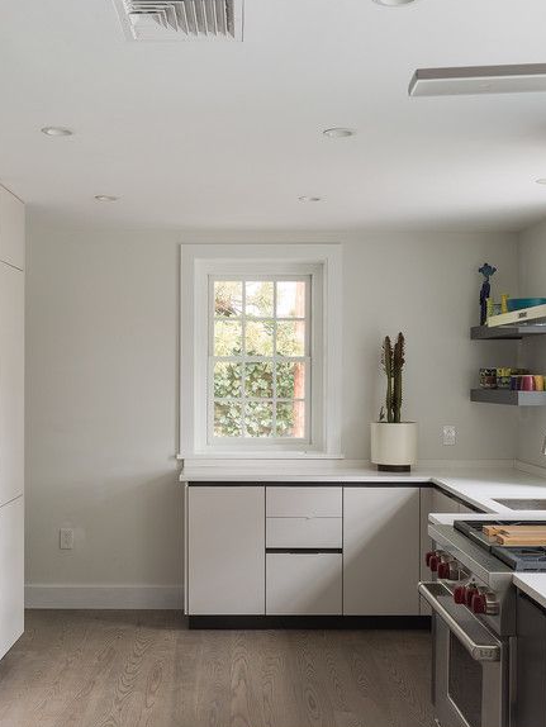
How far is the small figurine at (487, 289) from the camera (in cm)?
549.6
